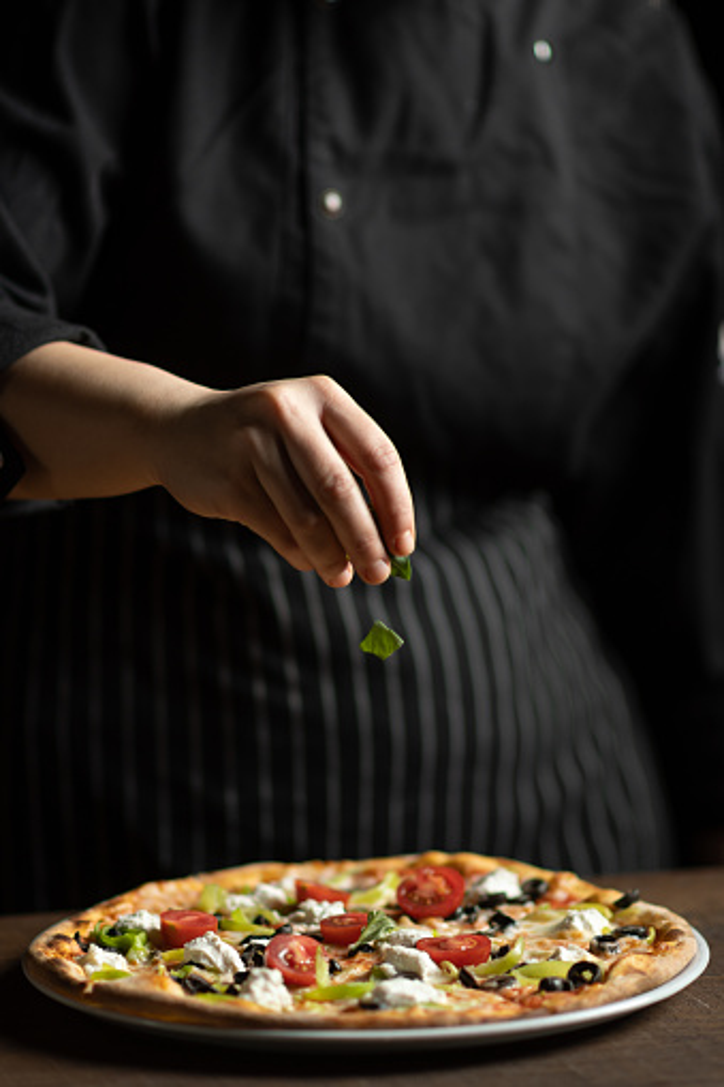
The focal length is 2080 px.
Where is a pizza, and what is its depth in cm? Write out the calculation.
Location: (364, 942)
Endpoints: (24, 962), (690, 936)
Apparent size = √((690 − 24)² + (962 − 936)²) = 667 px
Real size ≈ 33.4 cm
Distance = focal length × real size ÷ apparent size = 2080 × 33.4 ÷ 667 = 104.2 cm
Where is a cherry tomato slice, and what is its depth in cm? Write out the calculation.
Location: (458, 949)
Endpoints: (415, 944), (490, 949)
Apparent size = √((490 − 415)² + (949 − 944)²) = 75 px
Real size ≈ 3.7 cm
Distance = focal length × real size ÷ apparent size = 2080 × 3.7 ÷ 75 = 102.6 cm
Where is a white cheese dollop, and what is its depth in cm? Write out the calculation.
Location: (406, 994)
Endpoints: (372, 991), (445, 996)
Apparent size = √((445 − 372)² + (996 − 991)²) = 73 px
Real size ≈ 3.3 cm
Distance = focal length × real size ÷ apparent size = 2080 × 3.3 ÷ 73 = 94.0 cm
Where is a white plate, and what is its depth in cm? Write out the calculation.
Location: (402, 1038)
Endpoints: (37, 987), (703, 968)
Apparent size = √((703 − 37)² + (987 − 968)²) = 666 px
Real size ≈ 29.1 cm
Distance = focal length × real size ÷ apparent size = 2080 × 29.1 ÷ 666 = 90.9 cm
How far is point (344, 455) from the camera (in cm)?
103.3
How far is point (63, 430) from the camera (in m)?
1.175
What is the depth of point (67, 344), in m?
1.193
